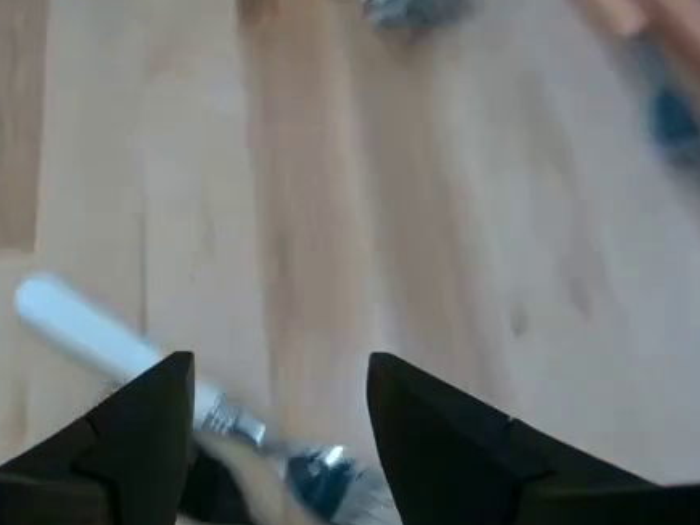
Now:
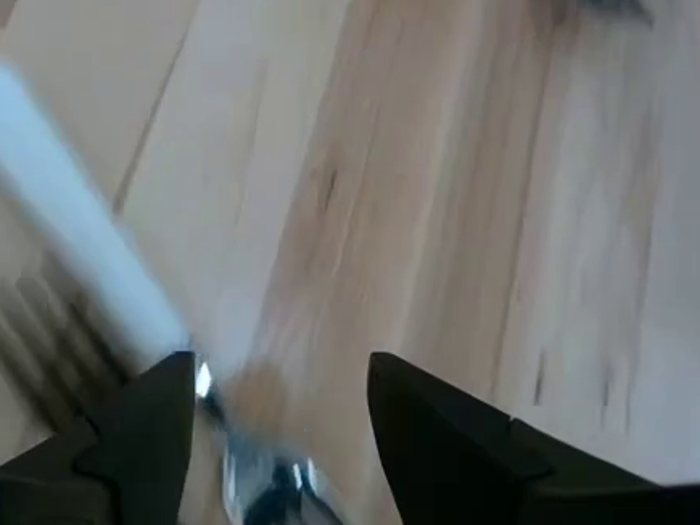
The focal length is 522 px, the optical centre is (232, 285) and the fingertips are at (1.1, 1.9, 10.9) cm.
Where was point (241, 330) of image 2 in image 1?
[259, 379]
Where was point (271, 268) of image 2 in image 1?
[263, 327]
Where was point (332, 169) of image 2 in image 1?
[281, 238]
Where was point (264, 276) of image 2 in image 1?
[260, 333]
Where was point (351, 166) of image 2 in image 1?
[297, 231]
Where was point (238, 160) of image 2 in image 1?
[212, 262]
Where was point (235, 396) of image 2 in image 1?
[275, 425]
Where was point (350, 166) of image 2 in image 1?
[295, 231]
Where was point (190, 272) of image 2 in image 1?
[208, 354]
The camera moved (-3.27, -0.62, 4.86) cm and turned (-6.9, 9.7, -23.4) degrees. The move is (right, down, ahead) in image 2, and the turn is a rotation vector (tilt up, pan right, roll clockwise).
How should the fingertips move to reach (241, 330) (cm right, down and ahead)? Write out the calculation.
In image 1: (259, 379)
Lens distortion: small
Without the rotation = (259, 379) rotated by (6.9, -9.7, 23.4) degrees = (146, 303)
Parallax in x = 146 - 241 = -95 px
Pixels from centre = 146 - 232 = -86 px
Depth = (focal length * move right - pixels from centre * move ahead) / parallax = (522 * (-3.27) - (-86) * 4.86) / (-95) = (-1706.94 - (-417.96)) / (-95) = -1288.98 / (-95) = 13.6 cm
Right of the camera = (x - centre x) * depth / focal length = (241 - 232) * 13.6 / 522 = 0.2 cm
Down from the camera = (y - centre y) * depth / focal length = (330 - 285) * 13.6 / 522 = 1.2 cm
From the fingertips = (right, down, depth) - fingertips = (0.2, 1.2, 13.6) - (1.1, 1.9, 10.9) = (-0.9, -0.7, 2.7) cm
If I closed now, would that point be between the fingertips? no
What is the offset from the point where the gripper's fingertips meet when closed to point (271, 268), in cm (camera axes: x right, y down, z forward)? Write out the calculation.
In image 1: (263, 327)
Lens distortion: small
Without the rotation = (263, 327) rotated by (6.9, -9.7, 23.4) degrees = (170, 257)
Parallax in x = 170 - 271 = -101 px
Pixels from centre = 170 - 232 = -62 px
Depth = (focal length * move right - pixels from centre * move ahead) / parallax = (522 * (-3.27) - (-62) * 4.86) / (-101) = (-1706.94 - (-301.32)) / (-101) = -1405.62 / (-101) = 13.9 cm
Right of the camera = (x - centre x) * depth / focal length = (271 - 232) * 13.9 / 522 = 1.0 cm
Down from the camera = (y - centre y) * depth / focal length = (268 - 285) * 13.9 / 522 = -0.5 cm
From the fingertips = (right, down, depth) - fingertips = (1.0, -0.5, 13.9) - (1.1, 1.9, 10.9) = (-0.1, -2.4, 3.0) cm
If I closed now, would that point be between the fingertips? no
